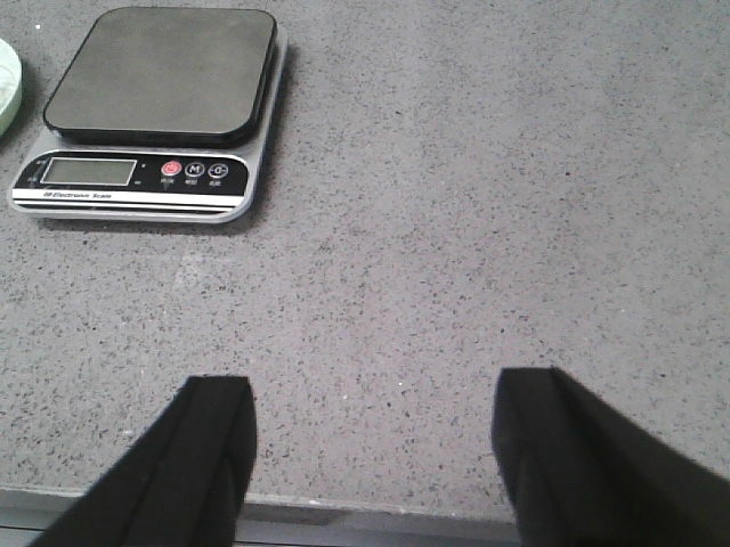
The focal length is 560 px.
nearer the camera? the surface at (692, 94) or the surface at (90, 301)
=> The surface at (90, 301).
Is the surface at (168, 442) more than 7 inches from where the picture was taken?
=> No.
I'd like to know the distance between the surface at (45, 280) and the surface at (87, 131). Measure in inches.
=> 3.8 inches.
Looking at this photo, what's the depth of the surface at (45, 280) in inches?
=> 12.9 inches.
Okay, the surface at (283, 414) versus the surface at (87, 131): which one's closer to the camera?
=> The surface at (283, 414).
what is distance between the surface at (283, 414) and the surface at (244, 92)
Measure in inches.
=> 8.4 inches.
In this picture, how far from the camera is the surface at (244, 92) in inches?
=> 14.7 inches.
